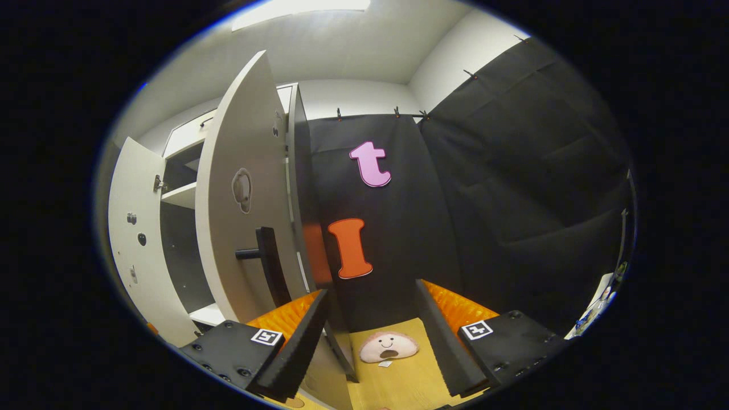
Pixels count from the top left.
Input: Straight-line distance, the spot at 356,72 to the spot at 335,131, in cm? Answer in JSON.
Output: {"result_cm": 126}
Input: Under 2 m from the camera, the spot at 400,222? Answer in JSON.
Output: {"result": true}
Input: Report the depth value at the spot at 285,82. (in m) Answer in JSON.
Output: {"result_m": 1.32}
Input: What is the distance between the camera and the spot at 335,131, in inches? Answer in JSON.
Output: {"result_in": 35}
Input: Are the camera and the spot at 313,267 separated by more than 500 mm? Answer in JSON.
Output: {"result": false}
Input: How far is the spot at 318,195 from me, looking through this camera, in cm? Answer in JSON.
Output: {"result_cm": 80}
